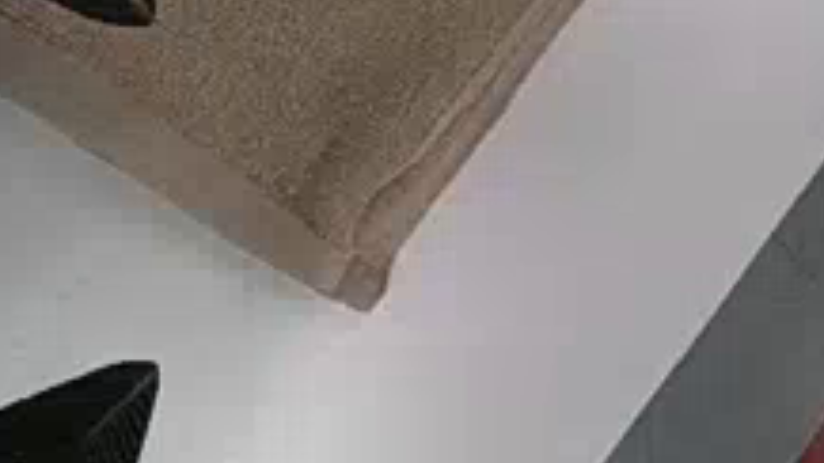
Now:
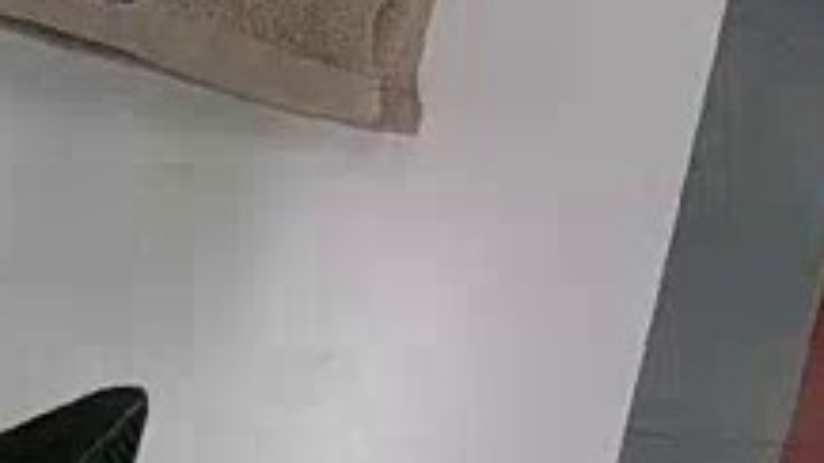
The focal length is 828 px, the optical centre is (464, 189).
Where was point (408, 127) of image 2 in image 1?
[363, 304]
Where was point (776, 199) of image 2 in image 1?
[757, 401]
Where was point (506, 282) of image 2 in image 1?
out of view
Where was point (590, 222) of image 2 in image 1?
[516, 445]
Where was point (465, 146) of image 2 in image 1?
[419, 335]
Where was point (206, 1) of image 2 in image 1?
[214, 130]
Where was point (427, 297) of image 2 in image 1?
out of view
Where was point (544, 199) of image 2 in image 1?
[479, 409]
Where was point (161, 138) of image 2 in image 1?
[116, 237]
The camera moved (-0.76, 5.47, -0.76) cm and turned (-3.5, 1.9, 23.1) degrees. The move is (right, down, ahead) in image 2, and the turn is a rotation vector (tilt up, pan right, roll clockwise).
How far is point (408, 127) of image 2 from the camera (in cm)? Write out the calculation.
Match in image 1: (363, 304)
Lens distortion: small
With the camera's turn undone = (363, 304) rotated by (3.5, -1.9, -23.1) degrees = (380, 290)
Parallax in y = 290 - 127 = 163 px
Pixels from centre = 290 - 189 = 101 px
Depth = (focal length * move down - pixels from centre * move ahead) / parallax = (828 * 5.47 - 101 * (-0.76)) / 163 = (4529.16 - (-76.76)) / 163 = 4605.92 / 163 = 28.3 cm
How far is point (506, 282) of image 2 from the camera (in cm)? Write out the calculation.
Match in image 1: out of view, so can't triangulate
Depth by eye ~ 32.4 cm
